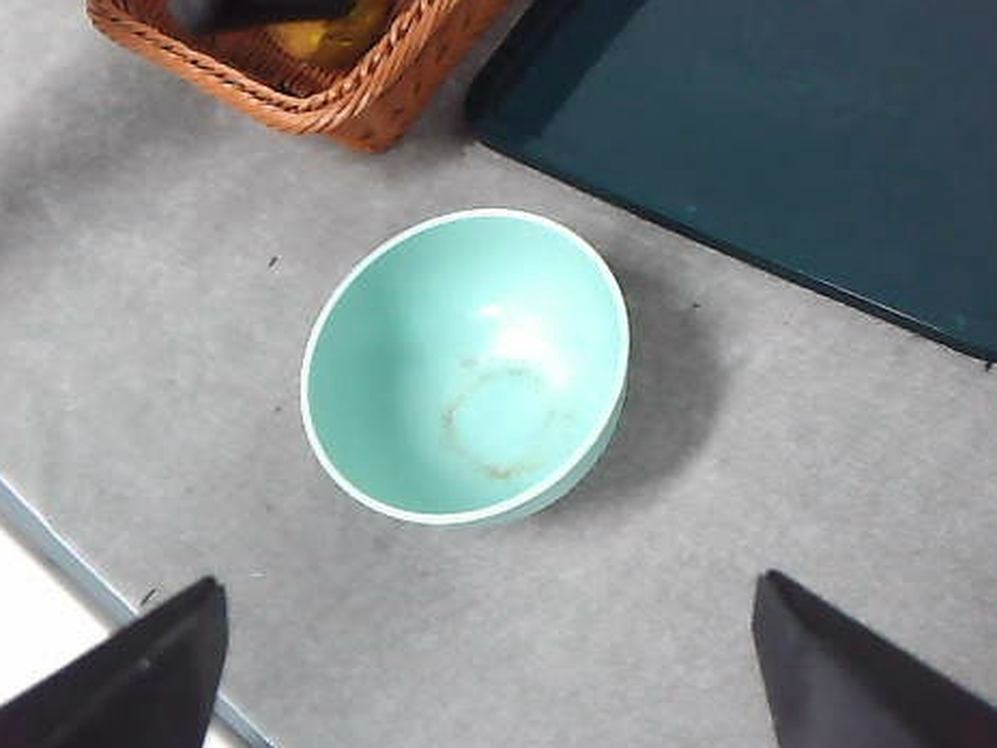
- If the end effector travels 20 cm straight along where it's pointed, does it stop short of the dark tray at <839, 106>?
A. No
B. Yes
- B. Yes
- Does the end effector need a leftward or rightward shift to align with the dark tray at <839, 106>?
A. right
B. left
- A. right
